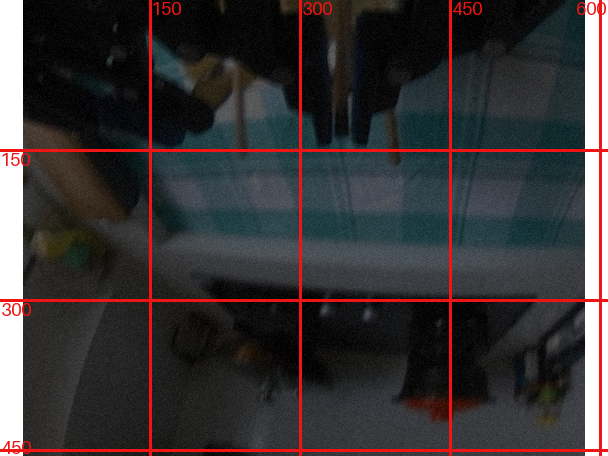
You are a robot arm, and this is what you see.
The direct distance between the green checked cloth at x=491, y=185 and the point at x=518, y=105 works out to 0.128 metres.
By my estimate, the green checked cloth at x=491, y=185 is 0.357 metres from the camera.
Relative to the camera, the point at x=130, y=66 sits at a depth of 0.096 metres.
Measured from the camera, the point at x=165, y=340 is 0.918 metres away.
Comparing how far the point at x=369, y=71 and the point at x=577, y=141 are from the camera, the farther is the point at x=577, y=141.
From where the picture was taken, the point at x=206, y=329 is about 1.027 metres away.
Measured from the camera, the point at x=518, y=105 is 0.258 metres away.
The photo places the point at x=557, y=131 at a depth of 0.260 metres.
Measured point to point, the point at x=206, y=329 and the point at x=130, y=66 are 1.063 metres apart.
